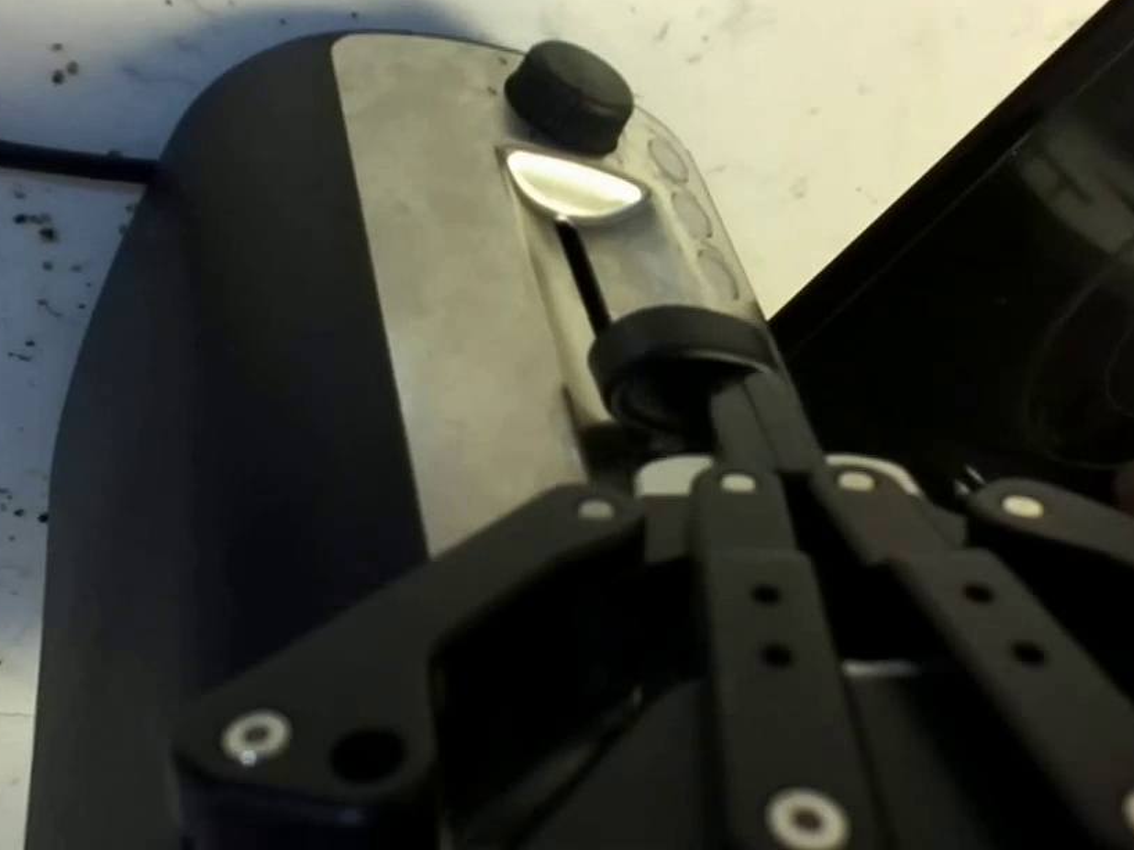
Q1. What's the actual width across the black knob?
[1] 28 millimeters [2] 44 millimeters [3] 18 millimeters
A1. 1

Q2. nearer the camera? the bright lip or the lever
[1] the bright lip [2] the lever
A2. 2

